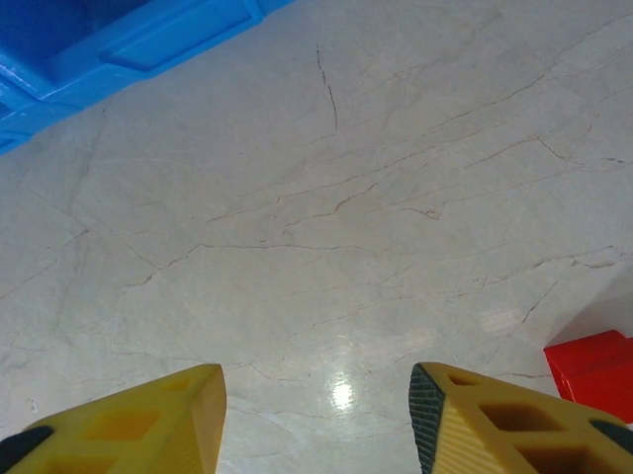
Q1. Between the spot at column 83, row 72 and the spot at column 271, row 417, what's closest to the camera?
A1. spot at column 83, row 72

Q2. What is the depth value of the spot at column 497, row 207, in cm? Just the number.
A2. 21.0

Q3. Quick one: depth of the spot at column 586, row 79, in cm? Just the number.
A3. 19.0

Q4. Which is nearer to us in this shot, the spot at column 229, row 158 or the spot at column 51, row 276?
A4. spot at column 229, row 158

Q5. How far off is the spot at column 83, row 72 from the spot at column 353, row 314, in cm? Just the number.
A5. 19.0

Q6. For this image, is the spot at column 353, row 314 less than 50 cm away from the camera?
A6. Yes

